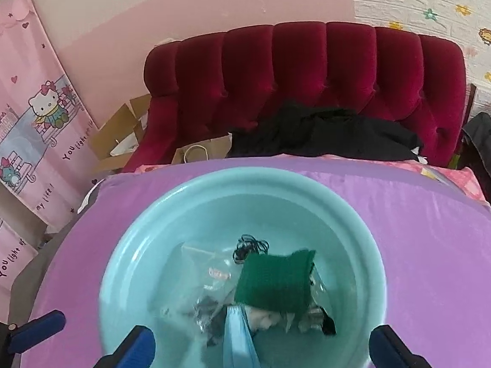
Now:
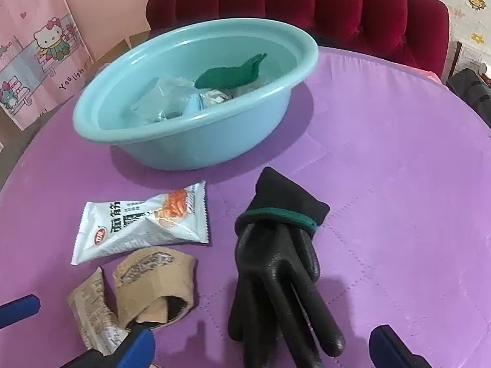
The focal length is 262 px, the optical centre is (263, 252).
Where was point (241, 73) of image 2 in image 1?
[289, 290]
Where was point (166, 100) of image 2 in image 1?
[199, 297]
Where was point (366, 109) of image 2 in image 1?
[416, 288]
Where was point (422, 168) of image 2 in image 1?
[462, 362]
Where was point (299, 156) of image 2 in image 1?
out of view
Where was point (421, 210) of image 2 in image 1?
out of view
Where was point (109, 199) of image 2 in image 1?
out of view
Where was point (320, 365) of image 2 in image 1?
out of view
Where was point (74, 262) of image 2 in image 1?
out of view
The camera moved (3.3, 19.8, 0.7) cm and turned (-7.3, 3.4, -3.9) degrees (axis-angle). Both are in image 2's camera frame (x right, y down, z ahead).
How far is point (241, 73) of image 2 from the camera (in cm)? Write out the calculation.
Same point in image 1: (289, 290)
Lens distortion: too large to triangulate
Depth by eye ≈ 23.2 cm
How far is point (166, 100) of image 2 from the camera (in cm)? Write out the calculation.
Same point in image 1: (199, 297)
Lens distortion: too large to triangulate
Depth by eye ≈ 26.9 cm
